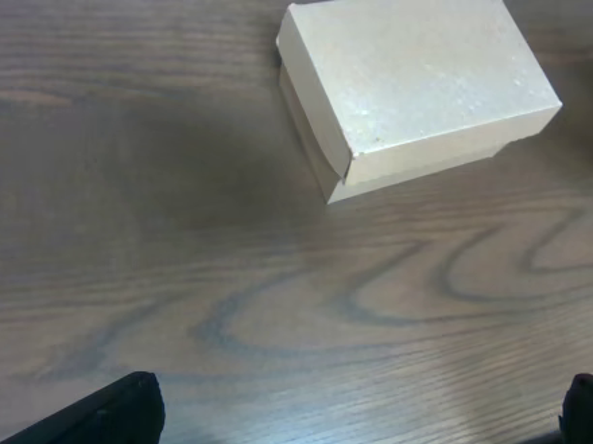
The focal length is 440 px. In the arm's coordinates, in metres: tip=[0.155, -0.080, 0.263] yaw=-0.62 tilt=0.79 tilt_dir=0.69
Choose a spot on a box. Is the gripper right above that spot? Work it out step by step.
Box: at (417, 89)
Going straight down, the gripper lands at: (267, 381)
Error right in the image ≈ 0.088 m
Error up in the image ≈ 0.214 m
Image right, in the arm's axes = (cos(yaw), sin(yaw)) = (cos(-0.62), sin(-0.62)) = (0.814, -0.581)
Image up, in the arm's axes = (-sin(yaw), cos(yaw)) = (0.581, 0.814)
Move = error right × image right + error up × image up = 0.088 × (0.814, -0.581) + 0.214 × (0.581, 0.814) = (0.196, 0.123) m
New position = tip + move = (0.155, -0.080) + (0.196, 0.123) = (0.351, 0.043) m
Length of the move = √(0.196² + 0.123²) = 0.231 m
Lined up (within 0.02 m)? 0.231 ≥ 0.02, so no
